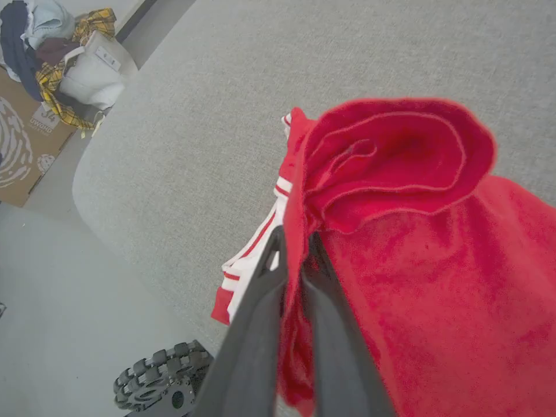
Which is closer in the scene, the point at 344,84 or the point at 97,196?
the point at 344,84

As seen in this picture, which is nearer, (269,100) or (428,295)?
(428,295)

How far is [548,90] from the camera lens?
0.574 feet

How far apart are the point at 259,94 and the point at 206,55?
148 millimetres

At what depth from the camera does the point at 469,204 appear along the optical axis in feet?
0.498

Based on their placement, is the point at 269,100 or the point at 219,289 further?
the point at 269,100

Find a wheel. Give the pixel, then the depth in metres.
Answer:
(163, 376), 0.463 metres

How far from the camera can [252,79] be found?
0.319m

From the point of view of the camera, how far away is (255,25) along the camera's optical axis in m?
0.363

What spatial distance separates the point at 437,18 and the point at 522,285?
0.744 feet

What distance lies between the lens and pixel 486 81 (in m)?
0.196

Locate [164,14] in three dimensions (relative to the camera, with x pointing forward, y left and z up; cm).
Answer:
(154.3, 61.3, 105.4)

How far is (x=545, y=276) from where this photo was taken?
5.31 inches

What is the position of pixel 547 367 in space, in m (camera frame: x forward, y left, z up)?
(0.123, -0.124, -0.073)

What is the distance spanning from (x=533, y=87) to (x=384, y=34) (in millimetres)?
131

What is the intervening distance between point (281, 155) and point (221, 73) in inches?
6.65

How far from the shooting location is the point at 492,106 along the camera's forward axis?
18.7 cm

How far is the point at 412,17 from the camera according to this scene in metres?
0.250

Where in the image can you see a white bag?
(97, 73)
